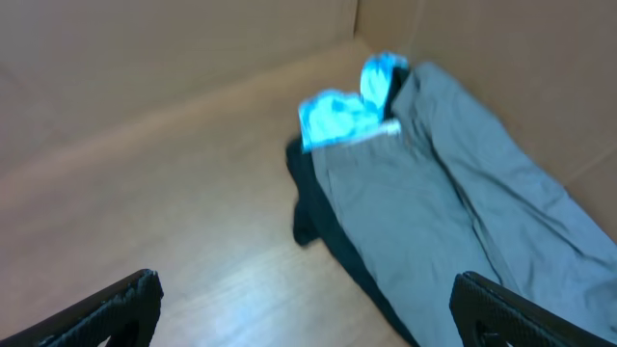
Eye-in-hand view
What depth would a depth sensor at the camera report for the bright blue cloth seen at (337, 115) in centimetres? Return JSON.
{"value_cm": 62.0}
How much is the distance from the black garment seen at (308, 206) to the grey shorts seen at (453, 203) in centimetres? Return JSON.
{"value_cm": 23.9}
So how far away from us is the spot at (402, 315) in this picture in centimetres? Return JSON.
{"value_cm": 43.8}
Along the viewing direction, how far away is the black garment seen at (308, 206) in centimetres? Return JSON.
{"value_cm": 52.1}
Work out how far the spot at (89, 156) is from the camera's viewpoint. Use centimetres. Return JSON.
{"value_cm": 57.6}
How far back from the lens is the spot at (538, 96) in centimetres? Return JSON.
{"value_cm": 46.2}
